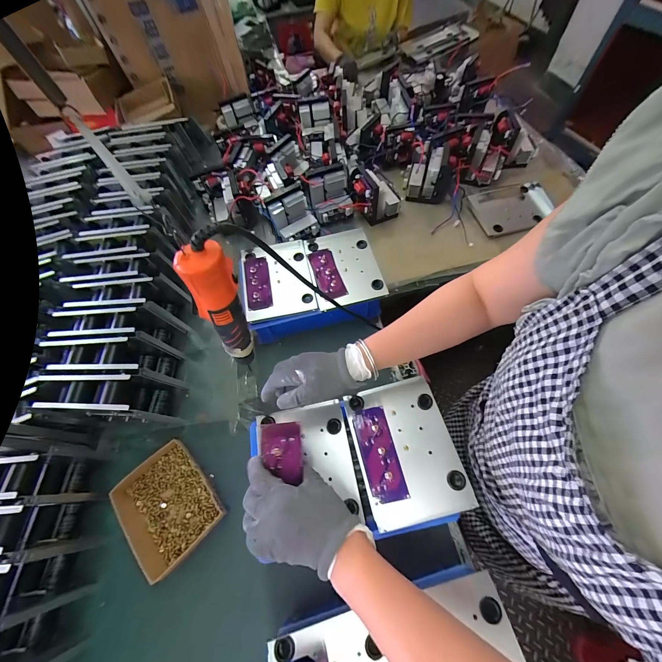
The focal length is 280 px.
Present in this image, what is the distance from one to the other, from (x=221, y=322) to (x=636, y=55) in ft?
5.973

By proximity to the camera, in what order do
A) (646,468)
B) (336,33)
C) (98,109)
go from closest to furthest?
(646,468) → (98,109) → (336,33)

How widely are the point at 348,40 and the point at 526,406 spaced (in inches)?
71.56

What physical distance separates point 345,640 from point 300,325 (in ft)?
1.603

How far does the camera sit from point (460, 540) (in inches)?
18.19

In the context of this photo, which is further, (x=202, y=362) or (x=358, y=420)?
(x=202, y=362)

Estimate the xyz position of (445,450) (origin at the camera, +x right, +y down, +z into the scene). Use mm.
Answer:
(177, 185, 430)

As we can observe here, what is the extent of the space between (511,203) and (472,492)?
756 millimetres

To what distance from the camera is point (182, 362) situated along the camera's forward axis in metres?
0.641

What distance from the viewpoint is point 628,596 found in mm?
163

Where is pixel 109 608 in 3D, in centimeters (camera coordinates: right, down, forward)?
(-35.8, 44.8, 44.9)

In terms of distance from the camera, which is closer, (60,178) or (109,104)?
(60,178)

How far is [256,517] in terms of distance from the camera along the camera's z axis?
0.305 m

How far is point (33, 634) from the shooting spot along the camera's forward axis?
0.418m

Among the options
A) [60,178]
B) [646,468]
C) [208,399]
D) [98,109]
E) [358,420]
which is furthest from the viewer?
[98,109]

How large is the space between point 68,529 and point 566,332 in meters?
0.760

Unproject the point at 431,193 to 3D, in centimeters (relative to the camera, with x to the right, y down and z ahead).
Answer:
(28.7, -39.2, 79.4)

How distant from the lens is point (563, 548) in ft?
0.650

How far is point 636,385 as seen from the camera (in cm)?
17.4

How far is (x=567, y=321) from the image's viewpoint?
0.716 ft

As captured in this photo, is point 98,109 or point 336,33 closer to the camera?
point 98,109

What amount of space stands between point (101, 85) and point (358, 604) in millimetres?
1573

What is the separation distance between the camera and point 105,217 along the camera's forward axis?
2.213ft
